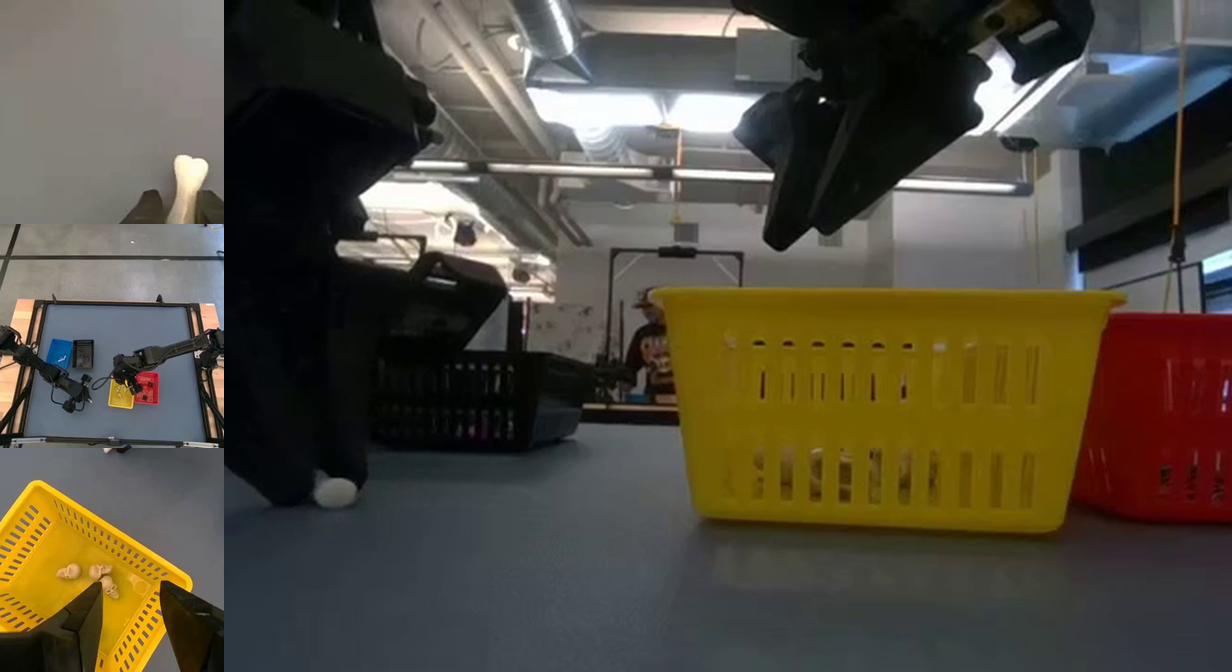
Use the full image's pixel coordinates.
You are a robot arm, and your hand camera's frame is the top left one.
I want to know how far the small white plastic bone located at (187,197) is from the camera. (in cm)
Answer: 10.3cm
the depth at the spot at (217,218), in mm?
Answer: 85mm
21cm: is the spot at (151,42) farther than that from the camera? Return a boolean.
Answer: False
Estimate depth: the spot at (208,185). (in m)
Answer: 0.107m
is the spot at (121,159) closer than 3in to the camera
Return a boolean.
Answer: False
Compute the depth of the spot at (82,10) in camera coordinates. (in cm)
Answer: 13.4cm
